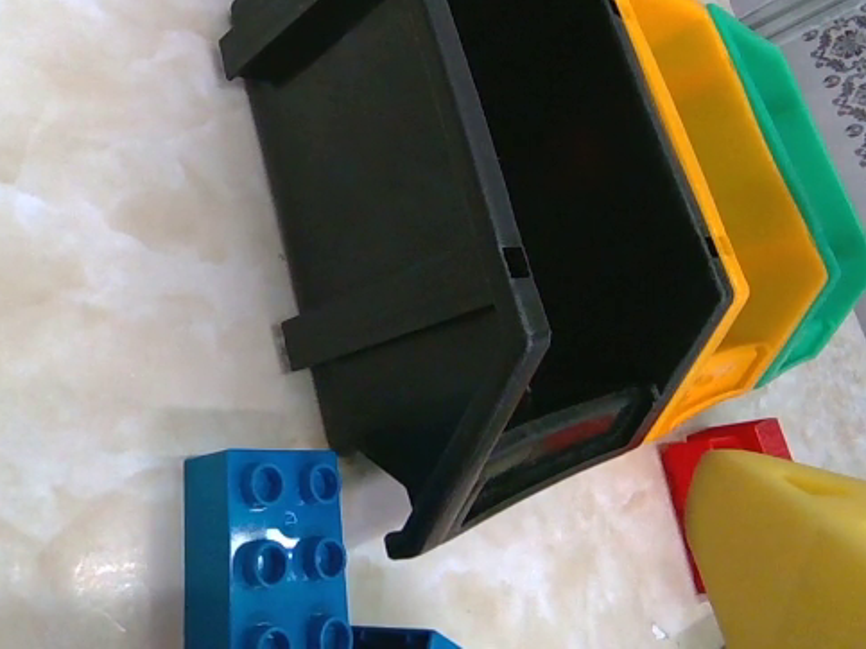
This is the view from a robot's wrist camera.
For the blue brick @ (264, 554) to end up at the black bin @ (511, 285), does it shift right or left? right
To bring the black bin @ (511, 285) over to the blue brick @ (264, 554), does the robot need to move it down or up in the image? down
